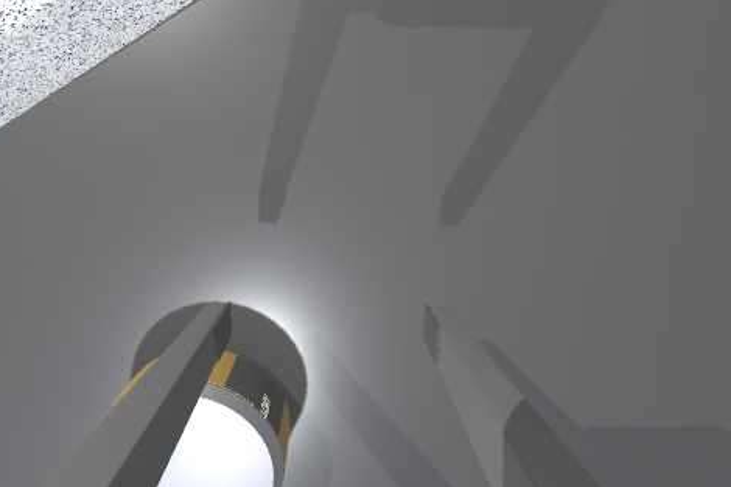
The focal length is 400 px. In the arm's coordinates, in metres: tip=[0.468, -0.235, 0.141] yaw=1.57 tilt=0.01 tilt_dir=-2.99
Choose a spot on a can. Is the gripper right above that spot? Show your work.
Can: at (226, 447)
Going straight down, the gripper lands at: (328, 278)
Offset right in the image ≈ -0.043 m
Offset up in the image ≈ -0.063 m
Image right, in the arm's axes = (cos(yaw), sin(yaw)) = (cos(1.57), sin(1.57)) = (0.001, 1.000)
Image up, in the arm's axes = (-sin(yaw), cos(yaw)) = (-1.000, 0.001)
Move = offset right * image right + offset up * image up = -0.043 * (0.001, 1.000) + (-0.063) * (-1.000, 0.001) = (0.063, -0.043) m
New position = tip + move = (0.468, -0.235) + (0.063, -0.043) = (0.531, -0.278) m
Length of the move = sqrt(0.063^2 + (-0.043)^2) = 0.076 m
Lined up (within 0.02 m)? 0.076 >= 0.02, so no
